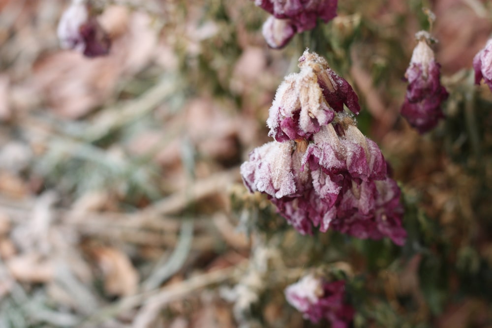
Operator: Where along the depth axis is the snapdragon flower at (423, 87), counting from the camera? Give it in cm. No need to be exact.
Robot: It's about 27 centimetres away.
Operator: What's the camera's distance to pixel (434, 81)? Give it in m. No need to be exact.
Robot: Roughly 0.27 metres.
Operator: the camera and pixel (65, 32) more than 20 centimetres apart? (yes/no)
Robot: yes
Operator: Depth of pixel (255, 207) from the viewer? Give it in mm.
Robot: It's 296 millimetres away.
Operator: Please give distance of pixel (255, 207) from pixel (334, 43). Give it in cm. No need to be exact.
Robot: 7 centimetres
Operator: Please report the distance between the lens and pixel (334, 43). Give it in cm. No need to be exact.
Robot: That's 30 centimetres.
